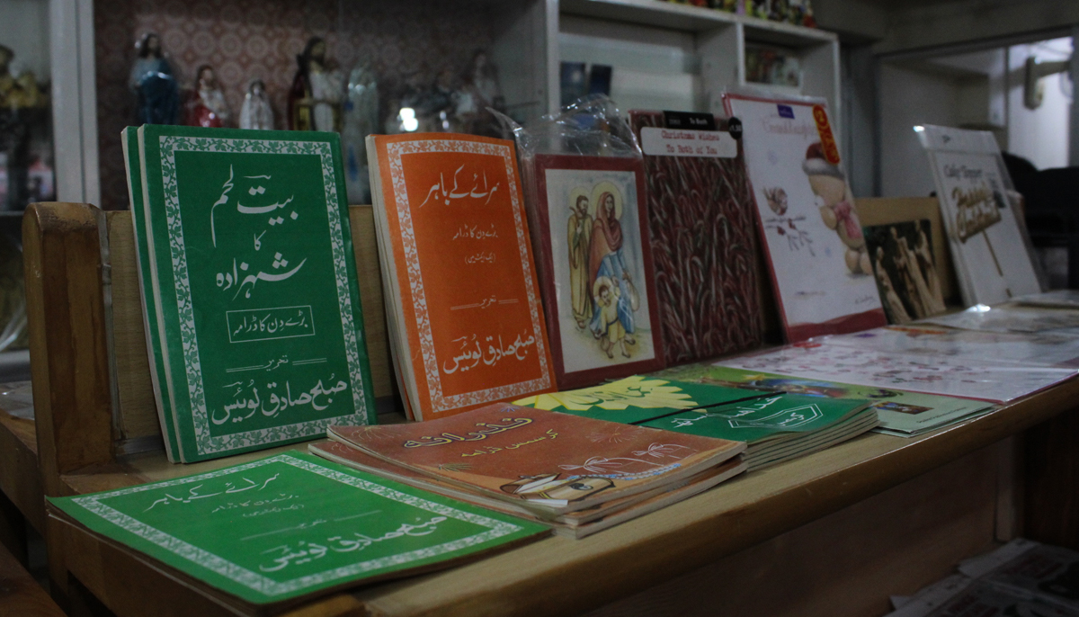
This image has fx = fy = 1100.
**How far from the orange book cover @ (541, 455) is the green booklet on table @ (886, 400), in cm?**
26.4 centimeters

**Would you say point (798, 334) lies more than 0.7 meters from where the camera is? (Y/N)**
Y

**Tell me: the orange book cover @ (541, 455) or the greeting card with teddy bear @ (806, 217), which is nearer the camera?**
It looks like the orange book cover is nearer.

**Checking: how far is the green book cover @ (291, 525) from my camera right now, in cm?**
About 49.5 centimeters from the camera.

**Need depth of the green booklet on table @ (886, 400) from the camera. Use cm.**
That's 71.6 centimeters.

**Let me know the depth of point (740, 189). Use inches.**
Its depth is about 37.5 inches.

